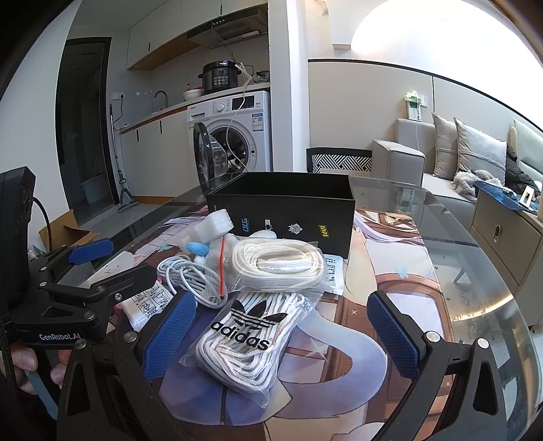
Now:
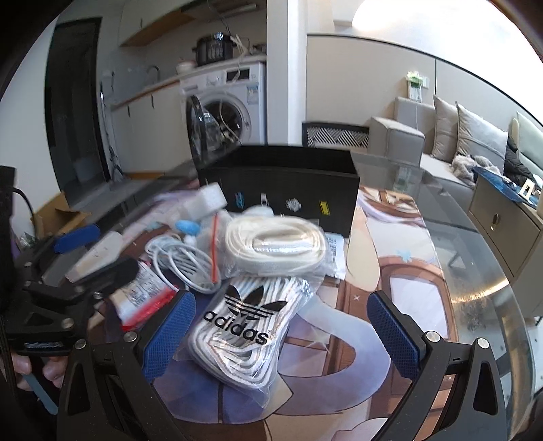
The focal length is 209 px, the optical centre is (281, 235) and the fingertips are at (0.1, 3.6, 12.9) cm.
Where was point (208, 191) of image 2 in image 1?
[216, 216]
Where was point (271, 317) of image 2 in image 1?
[272, 327]
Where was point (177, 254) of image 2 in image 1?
[188, 272]
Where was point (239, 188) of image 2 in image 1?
[245, 213]
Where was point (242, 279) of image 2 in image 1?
[247, 295]
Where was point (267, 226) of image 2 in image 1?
[269, 247]
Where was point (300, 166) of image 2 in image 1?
[301, 191]
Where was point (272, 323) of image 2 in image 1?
[273, 332]
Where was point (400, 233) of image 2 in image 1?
[398, 251]
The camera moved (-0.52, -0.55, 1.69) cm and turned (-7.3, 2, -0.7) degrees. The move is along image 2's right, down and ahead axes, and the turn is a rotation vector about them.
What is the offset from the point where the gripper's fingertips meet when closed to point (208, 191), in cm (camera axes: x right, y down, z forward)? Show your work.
Match in image 1: (216, 216)
Lens distortion: small
Without the rotation = (216, 216) rotated by (7.3, -2, 0.7) degrees = (207, 187)
Parallax in y = 187 - 191 = -4 px, too small to triangulate
Estimated depth ~ 17.9 cm
Right of the camera ~ -6.7 cm
Down from the camera ~ -4.0 cm
From the fingertips = (right, down, depth) - fingertips = (-6.7, -4.0, 17.9) - (0.1, 3.6, 12.9) = (-6.8, -7.6, 5.0) cm
If I closed now, would that point be between the fingertips? no
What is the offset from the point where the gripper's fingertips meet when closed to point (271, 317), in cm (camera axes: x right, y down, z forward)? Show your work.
Match in image 1: (272, 327)
Lens distortion: too large to triangulate
Estimated depth ~ 12.5 cm
Right of the camera ~ -0.6 cm
Down from the camera ~ 5.2 cm
From the fingertips = (right, down, depth) - fingertips = (-0.6, 5.2, 12.5) - (0.1, 3.6, 12.9) = (-0.7, 1.6, -0.4) cm
If I closed now, would that point be between the fingertips? maybe
